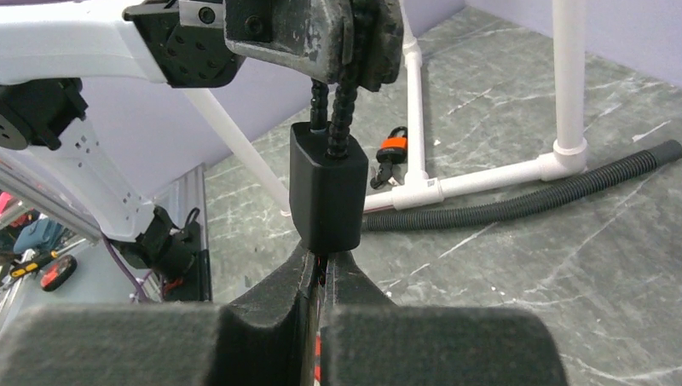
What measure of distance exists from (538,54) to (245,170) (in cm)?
58.9

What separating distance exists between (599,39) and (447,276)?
0.427m

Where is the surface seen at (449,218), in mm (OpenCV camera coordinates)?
(138, 33, 470)

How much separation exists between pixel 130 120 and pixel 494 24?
0.765m

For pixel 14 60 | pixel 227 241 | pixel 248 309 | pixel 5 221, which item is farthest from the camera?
pixel 5 221

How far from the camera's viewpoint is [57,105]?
1.257 ft

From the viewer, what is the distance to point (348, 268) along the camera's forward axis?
0.102 m

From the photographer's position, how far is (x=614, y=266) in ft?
1.218

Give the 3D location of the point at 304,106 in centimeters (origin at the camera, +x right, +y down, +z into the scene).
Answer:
(-8.3, -19.8, 85.1)

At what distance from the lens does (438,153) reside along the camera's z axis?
0.573 meters

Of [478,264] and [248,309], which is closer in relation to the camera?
[248,309]

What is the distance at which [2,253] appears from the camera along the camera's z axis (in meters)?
1.251

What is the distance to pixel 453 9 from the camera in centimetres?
83.1

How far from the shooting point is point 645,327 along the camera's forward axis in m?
0.329

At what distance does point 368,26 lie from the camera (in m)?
0.075

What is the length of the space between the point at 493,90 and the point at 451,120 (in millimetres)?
86

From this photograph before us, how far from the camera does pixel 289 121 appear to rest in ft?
2.735

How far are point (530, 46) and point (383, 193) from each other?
38.6cm

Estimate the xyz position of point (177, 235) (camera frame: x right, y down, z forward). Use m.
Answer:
(-0.312, 0.081, 0.703)

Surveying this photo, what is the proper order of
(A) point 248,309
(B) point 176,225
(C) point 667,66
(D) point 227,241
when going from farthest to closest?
(B) point 176,225, (D) point 227,241, (C) point 667,66, (A) point 248,309

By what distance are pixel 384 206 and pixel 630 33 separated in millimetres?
405

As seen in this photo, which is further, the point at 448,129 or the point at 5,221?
the point at 5,221

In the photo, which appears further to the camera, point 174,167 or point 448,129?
point 174,167
